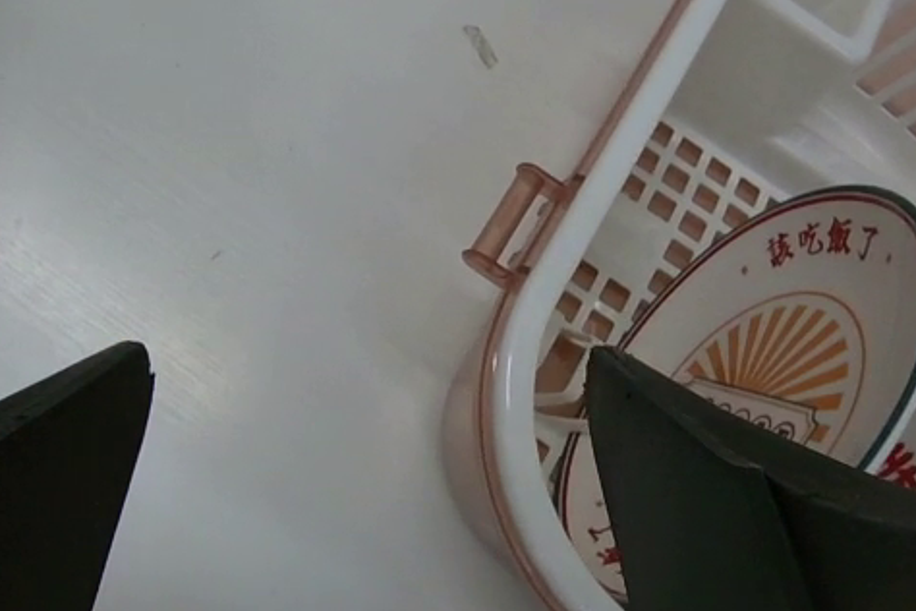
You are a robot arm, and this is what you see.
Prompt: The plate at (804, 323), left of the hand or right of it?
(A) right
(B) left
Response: A

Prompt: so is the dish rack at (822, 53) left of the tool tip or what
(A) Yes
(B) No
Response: B

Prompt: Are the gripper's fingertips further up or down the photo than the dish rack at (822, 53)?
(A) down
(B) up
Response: A

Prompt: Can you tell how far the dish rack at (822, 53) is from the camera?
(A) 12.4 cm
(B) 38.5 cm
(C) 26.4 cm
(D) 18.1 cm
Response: B

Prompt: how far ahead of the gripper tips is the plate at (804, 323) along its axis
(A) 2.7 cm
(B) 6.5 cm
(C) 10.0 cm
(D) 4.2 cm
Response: C

